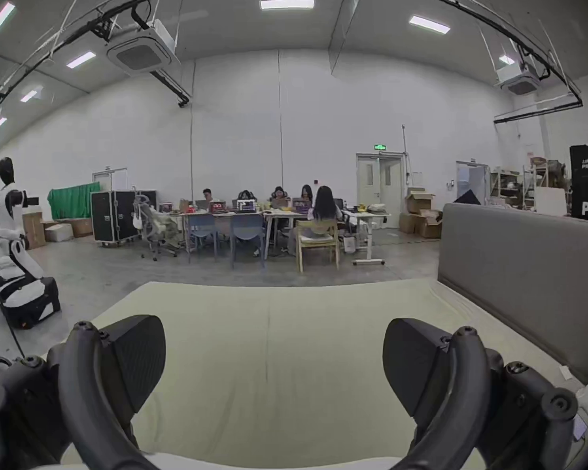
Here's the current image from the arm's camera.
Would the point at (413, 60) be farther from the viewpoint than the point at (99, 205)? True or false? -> True
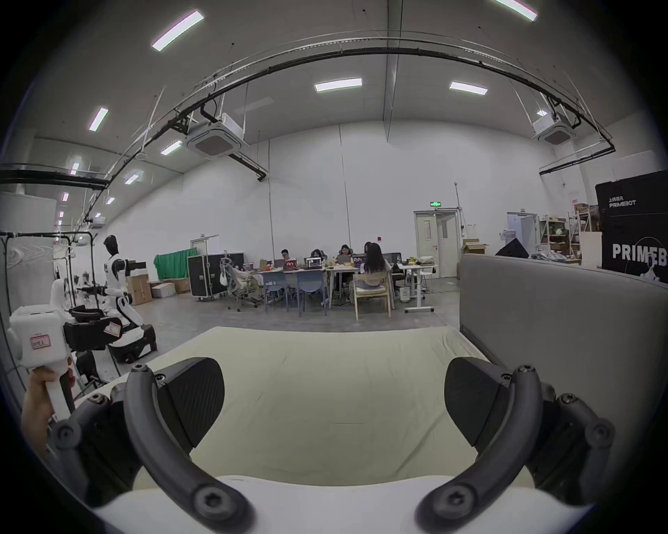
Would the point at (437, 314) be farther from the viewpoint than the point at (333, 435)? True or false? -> True
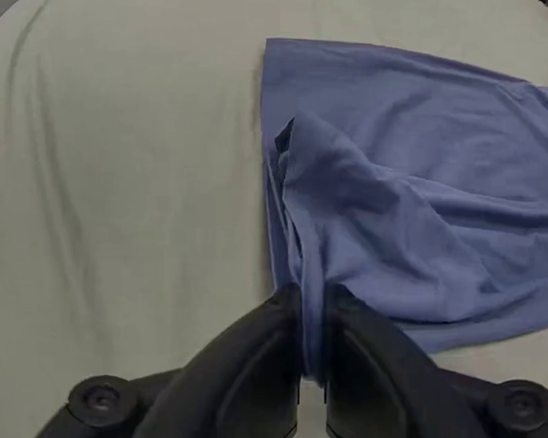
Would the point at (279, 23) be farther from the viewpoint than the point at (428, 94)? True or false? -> True
